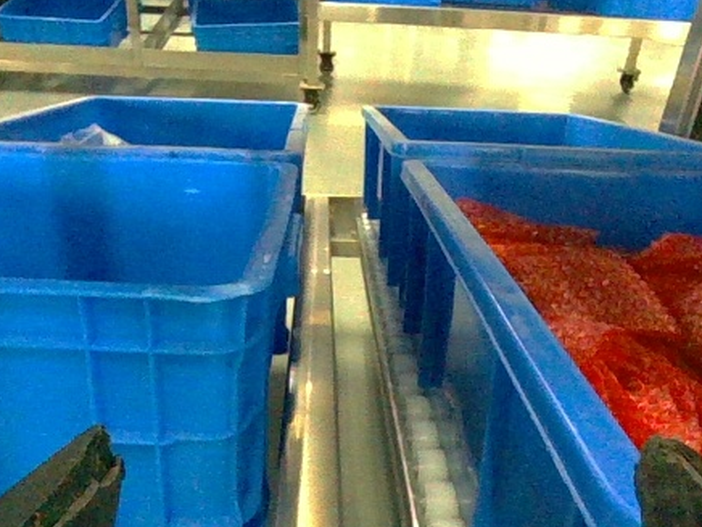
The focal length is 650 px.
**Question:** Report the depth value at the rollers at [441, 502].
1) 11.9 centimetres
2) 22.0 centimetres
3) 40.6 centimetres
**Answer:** 3

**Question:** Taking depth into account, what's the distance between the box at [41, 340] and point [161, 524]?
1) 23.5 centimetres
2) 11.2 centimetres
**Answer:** 2

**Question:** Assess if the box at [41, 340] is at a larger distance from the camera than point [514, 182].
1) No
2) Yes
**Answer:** 1

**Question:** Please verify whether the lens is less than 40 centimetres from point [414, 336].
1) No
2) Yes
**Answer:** 1

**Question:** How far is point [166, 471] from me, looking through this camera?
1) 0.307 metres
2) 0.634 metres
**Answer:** 1

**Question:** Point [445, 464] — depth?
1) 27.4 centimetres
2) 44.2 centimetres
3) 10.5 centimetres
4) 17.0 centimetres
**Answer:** 2

